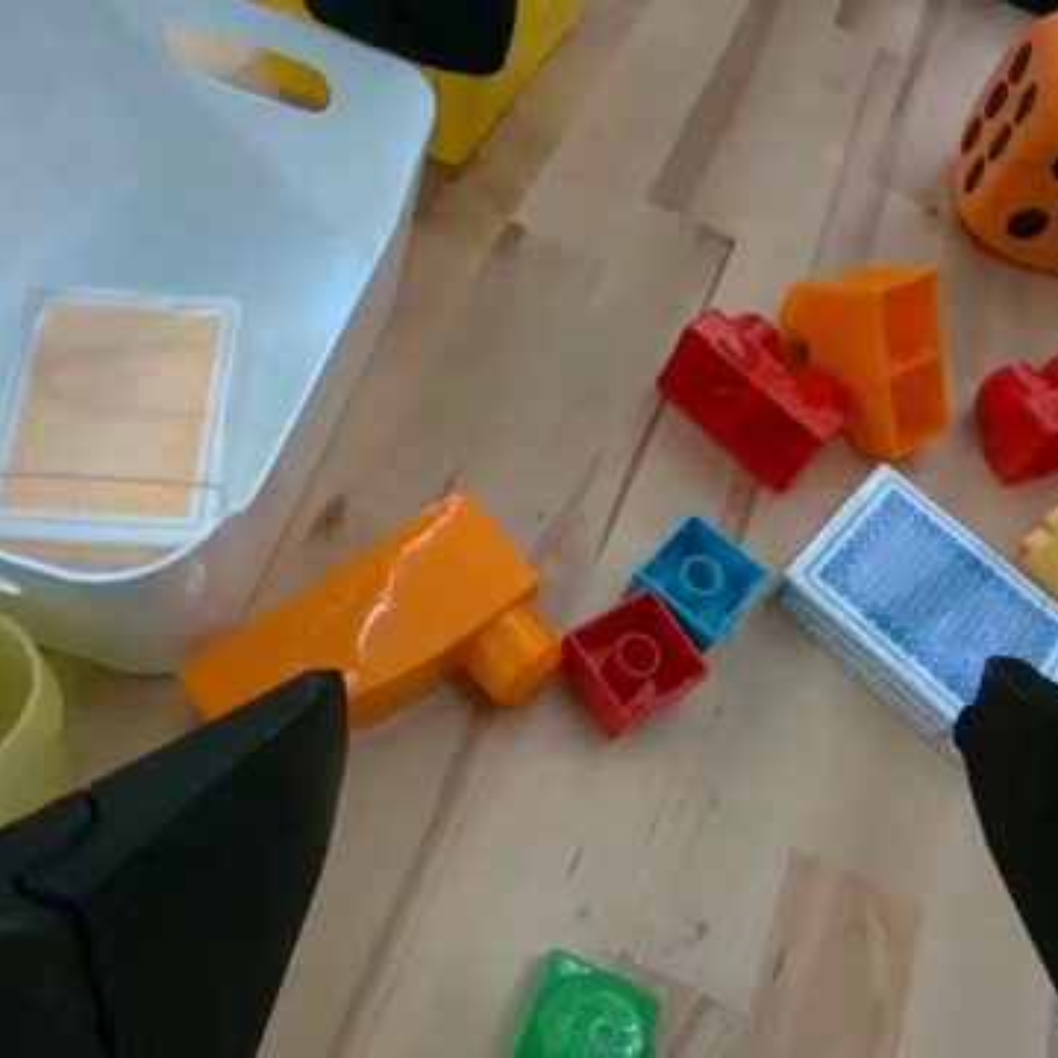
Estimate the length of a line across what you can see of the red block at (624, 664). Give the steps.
Physical size ~ 3.8 cm
Edge pixels: (574, 696), (684, 628)
Size in pixels = sqrt((684 - 574)**2 + (696 - 628)**2) = 129 px
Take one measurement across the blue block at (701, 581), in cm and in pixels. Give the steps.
Physical size ~ 3.3 cm
Edge pixels: (658, 548), (741, 612)
Size in pixels = sqrt((741 - 658)**2 + (612 - 548)**2) = 105 px
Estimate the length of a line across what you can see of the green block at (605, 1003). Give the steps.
Physical size ~ 3.2 cm
Edge pixels: (527, 1003), (659, 1003)
Size in pixels = 659 - 527 = 132 px
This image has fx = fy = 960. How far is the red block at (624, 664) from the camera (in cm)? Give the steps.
Depth = focal length * physical size / size in pixels = 960 * 3.8 / 129 = 28.3 cm
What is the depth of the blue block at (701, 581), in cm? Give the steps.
Depth = focal length * physical size / size in pixels = 960 * 3.3 / 105 = 30.2 cm
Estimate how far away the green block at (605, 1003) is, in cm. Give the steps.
Depth = focal length * physical size / size in pixels = 960 * 3.2 / 132 = 23.3 cm
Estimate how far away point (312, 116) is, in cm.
31.6
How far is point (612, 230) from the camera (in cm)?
39.2
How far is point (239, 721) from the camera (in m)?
0.09
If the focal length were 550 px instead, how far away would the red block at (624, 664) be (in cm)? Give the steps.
Depth = focal length * physical size / size in pixels = 550 * 3.8 / 129 = 16.2 cm
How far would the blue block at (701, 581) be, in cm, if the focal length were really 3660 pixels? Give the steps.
Depth = focal length * physical size / size in pixels = 3660 * 3.3 / 105 = 115.0 cm
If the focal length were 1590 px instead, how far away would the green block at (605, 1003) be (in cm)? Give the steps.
Depth = focal length * physical size / size in pixels = 1590 * 3.2 / 132 = 38.5 cm
